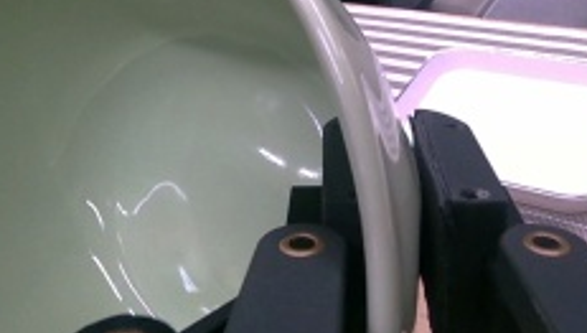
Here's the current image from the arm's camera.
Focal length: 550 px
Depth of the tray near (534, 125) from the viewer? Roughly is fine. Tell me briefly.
The distance from the camera to the tray near (534, 125) is 14 inches.
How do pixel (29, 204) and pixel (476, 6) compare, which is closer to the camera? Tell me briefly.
Between pixel (29, 204) and pixel (476, 6), the one that comes first in depth is pixel (29, 204).
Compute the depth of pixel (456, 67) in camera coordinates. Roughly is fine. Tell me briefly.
The distance between the lens and pixel (456, 67) is 17 inches.
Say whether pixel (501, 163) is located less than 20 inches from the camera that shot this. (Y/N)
Y.
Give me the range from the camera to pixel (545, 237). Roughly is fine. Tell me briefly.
The z-distance from the camera to pixel (545, 237) is 3 inches.
